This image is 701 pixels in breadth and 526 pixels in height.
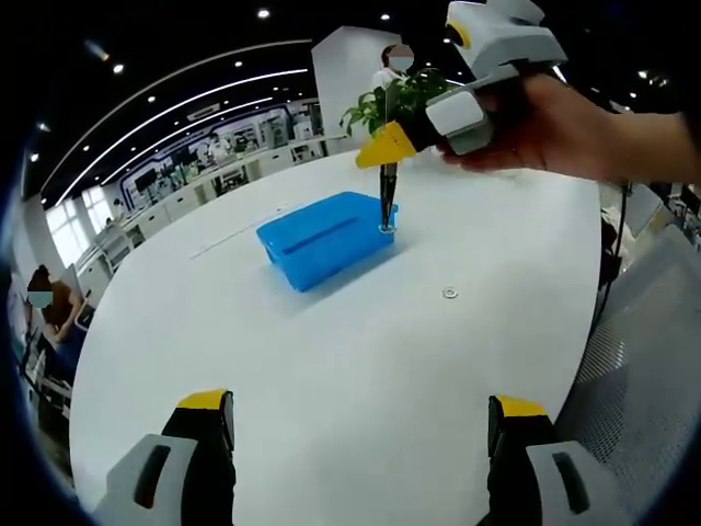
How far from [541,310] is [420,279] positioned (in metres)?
0.147

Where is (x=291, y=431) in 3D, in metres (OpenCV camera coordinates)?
(-0.055, 0.115, 0.146)

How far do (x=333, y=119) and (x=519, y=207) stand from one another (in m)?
3.158

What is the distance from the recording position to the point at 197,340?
224mm

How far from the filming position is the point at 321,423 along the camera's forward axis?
150 millimetres

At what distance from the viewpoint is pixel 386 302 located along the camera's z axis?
238mm

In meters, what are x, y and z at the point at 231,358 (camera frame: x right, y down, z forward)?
(-0.136, 0.079, 0.202)

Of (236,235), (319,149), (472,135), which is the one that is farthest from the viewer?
(319,149)

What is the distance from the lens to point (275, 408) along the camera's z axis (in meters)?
0.161

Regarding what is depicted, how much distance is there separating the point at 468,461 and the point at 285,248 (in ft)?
1.110

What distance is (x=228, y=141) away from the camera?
3560 mm

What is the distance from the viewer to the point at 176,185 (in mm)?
3221

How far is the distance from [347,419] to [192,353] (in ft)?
0.654

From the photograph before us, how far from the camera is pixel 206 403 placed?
0.234 feet

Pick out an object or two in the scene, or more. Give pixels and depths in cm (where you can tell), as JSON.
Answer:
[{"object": "table", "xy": [330, 350], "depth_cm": 20.2}, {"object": "washer", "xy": [449, 293], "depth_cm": 23.6}, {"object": "container", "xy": [322, 235]}]

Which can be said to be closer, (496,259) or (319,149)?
(496,259)

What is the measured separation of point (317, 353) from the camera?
0.658ft

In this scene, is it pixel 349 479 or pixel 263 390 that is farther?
pixel 263 390
